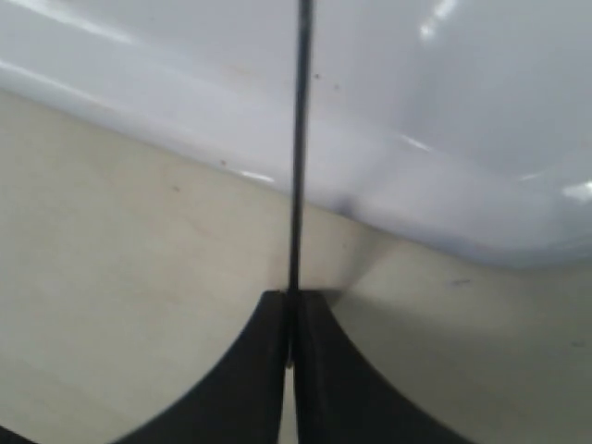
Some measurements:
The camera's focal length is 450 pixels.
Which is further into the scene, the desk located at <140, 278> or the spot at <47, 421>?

the spot at <47, 421>

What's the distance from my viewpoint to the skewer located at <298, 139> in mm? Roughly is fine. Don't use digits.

ninety-five millimetres

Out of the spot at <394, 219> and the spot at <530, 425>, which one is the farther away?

the spot at <530, 425>

